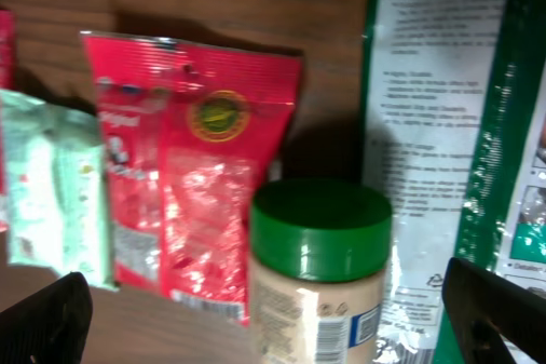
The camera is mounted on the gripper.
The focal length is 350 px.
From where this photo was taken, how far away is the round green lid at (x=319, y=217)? It's about 0.147 metres away.
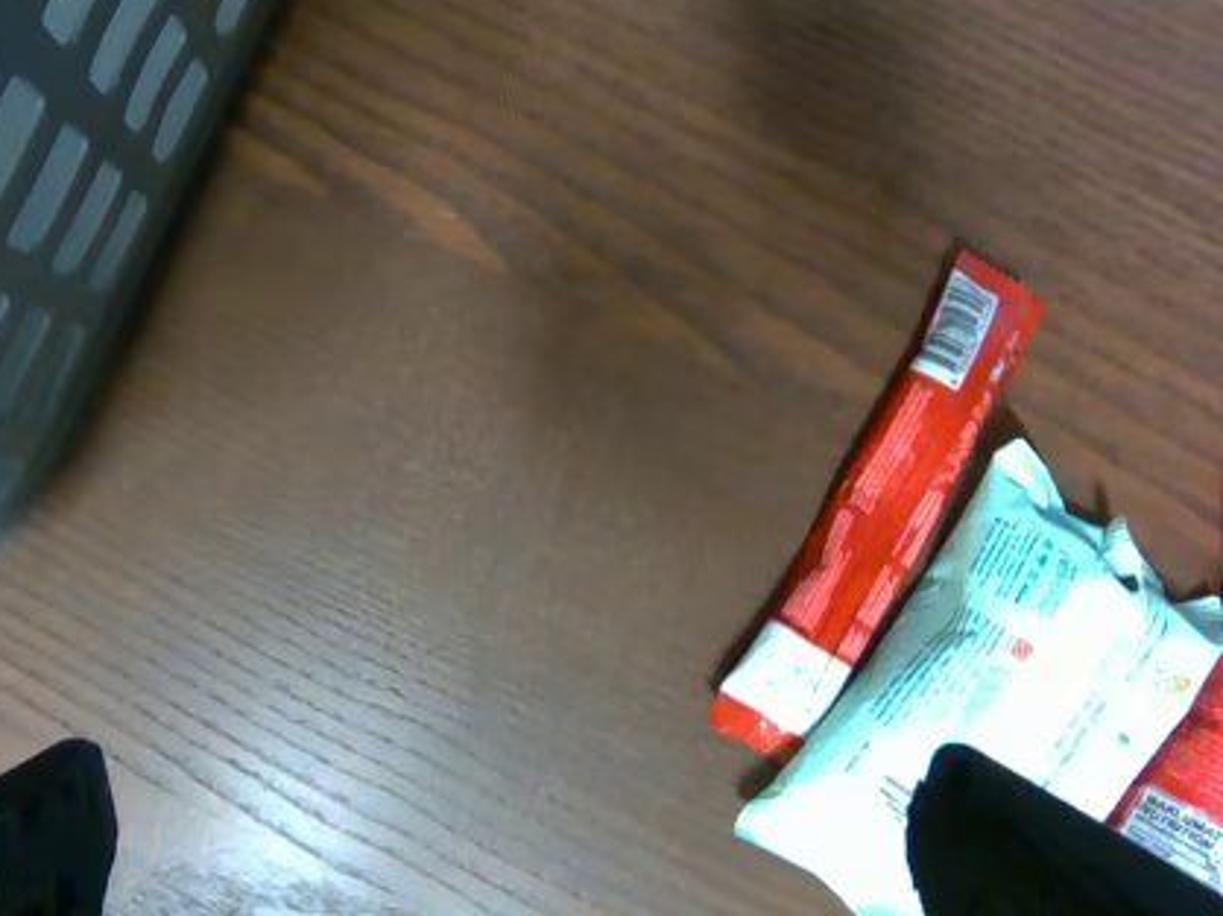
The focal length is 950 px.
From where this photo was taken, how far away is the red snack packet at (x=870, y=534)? It's about 0.268 metres away.
